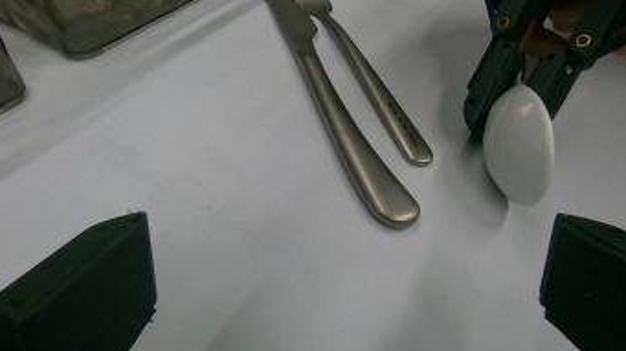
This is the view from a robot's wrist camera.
What's the end-to-end length of the white spoon at 518,144 in metres? Answer in JSON.
Answer:
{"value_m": 0.047}
the white spoon at 518,144, width
[metres] Answer in JSON.
Answer:
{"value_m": 0.026}
If I'm looking through this camera, how far away is the white spoon at 518,144 in metres? Answer in JSON.
Answer:
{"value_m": 0.149}
For my depth test, please say which of the knife at 393,208 and the fork at 318,4 is the farther object. Answer in JSON.
Answer:
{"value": "fork"}
